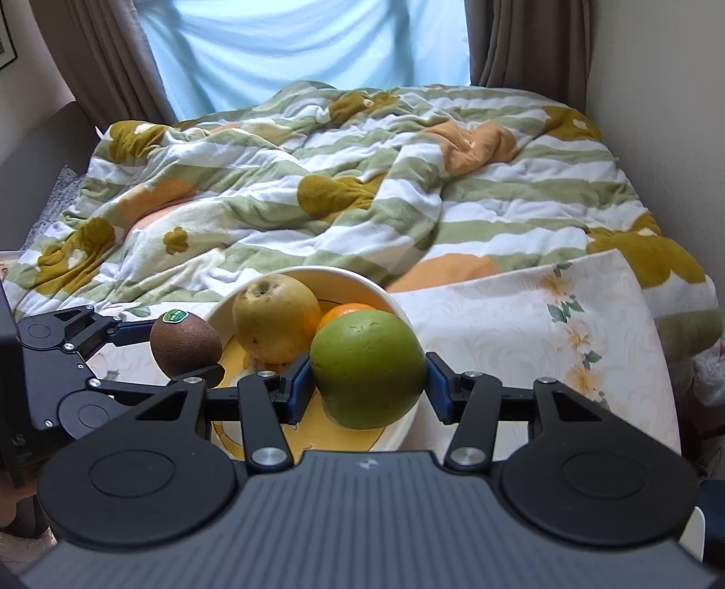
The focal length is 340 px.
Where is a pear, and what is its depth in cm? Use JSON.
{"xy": [274, 317], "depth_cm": 23.8}
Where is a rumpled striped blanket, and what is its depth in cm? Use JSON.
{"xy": [362, 181], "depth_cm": 72.1}
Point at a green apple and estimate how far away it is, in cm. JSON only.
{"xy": [367, 369], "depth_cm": 11.1}
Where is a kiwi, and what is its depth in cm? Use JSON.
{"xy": [184, 344], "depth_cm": 20.6}
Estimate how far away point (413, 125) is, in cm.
80.7
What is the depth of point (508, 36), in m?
0.876
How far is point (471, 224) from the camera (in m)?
0.608
